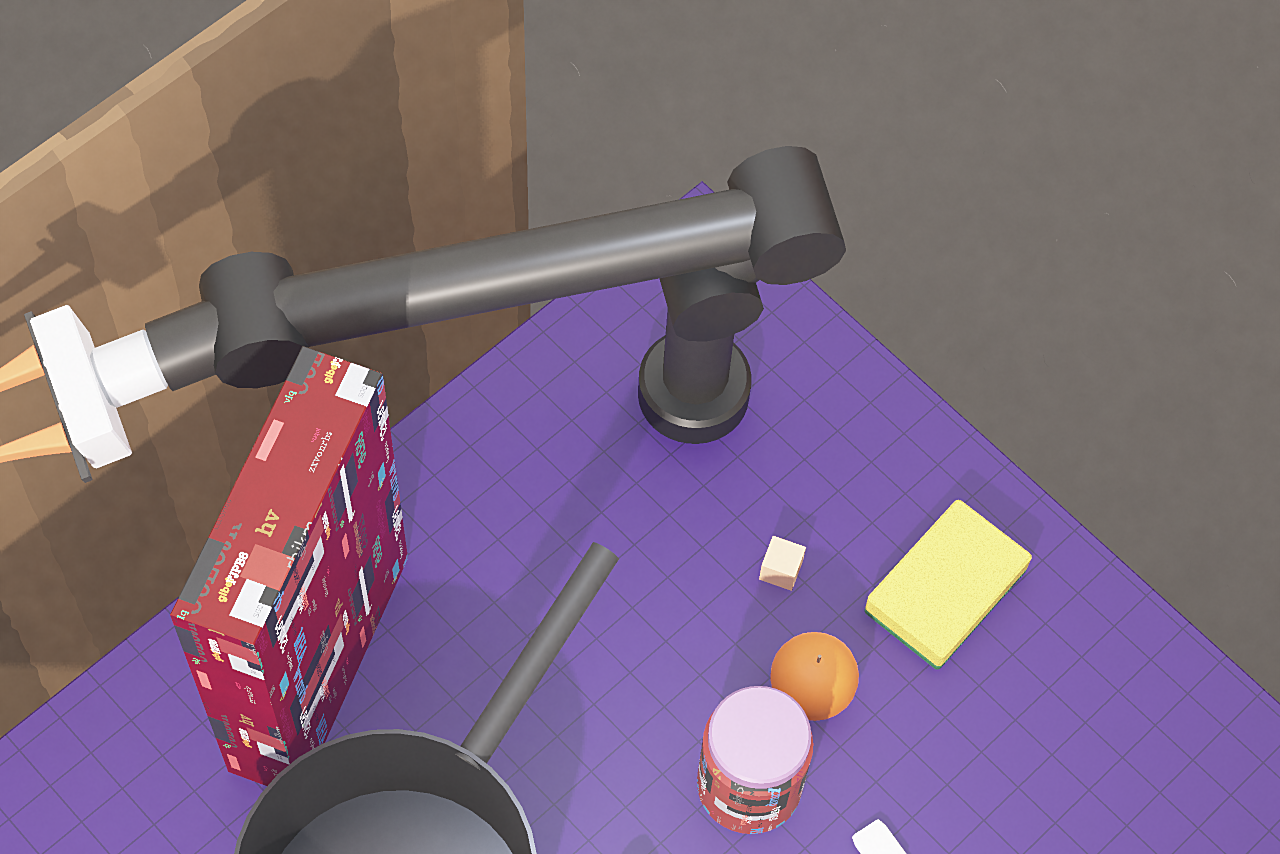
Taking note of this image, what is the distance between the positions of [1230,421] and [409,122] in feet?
3.555

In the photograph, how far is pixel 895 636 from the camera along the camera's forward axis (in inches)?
71.35

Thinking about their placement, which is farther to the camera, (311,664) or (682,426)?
(682,426)

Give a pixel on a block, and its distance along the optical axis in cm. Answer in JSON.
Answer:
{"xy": [782, 563], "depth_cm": 181.1}

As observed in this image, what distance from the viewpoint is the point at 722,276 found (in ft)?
5.569

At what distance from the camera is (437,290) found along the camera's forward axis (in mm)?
1673

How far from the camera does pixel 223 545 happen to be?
1.512m

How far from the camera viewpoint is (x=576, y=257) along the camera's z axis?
166.9 cm

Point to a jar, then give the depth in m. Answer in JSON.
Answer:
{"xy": [754, 760], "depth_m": 1.653}

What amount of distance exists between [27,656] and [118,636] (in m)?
0.127

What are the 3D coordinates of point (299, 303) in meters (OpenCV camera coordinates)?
(-0.232, -0.084, 1.676)

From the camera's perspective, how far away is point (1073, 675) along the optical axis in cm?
180.6

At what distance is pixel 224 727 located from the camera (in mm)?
1659

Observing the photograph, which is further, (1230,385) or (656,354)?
(1230,385)

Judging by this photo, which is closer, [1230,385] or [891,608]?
[891,608]

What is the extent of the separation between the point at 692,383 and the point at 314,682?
1.206ft

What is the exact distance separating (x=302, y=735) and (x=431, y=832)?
0.398ft

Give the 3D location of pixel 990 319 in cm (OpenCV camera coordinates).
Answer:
(39.1, -12.0, 274.9)

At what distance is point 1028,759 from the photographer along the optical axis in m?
1.775
